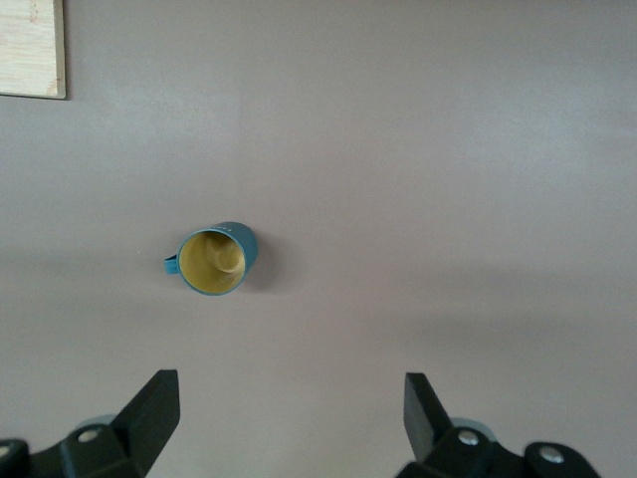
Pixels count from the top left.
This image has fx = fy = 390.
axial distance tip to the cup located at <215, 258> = 15.0 in.
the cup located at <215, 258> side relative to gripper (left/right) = Left.
